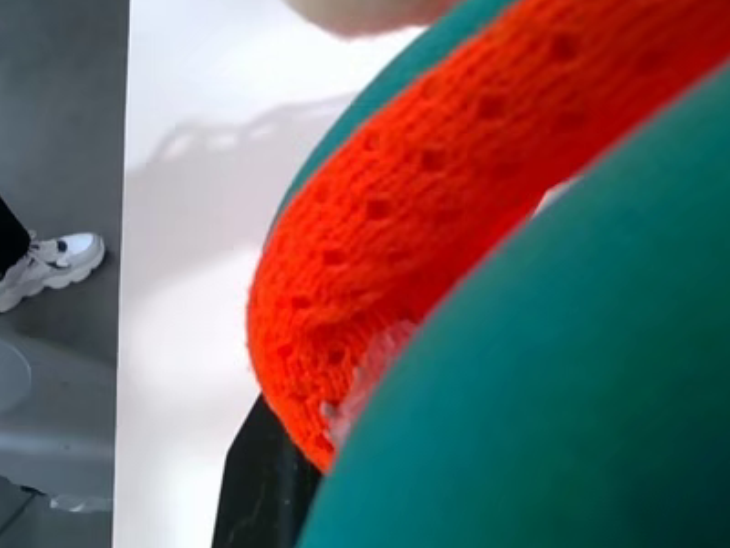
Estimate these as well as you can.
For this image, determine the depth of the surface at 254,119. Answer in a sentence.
I'd estimate 34.3 cm.
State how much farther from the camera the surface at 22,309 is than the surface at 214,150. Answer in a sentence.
I'd say 97.1 cm.
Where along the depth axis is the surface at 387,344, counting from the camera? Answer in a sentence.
I'd estimate 6.8 cm.
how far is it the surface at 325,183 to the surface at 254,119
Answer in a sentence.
The distance is about 29.3 cm.
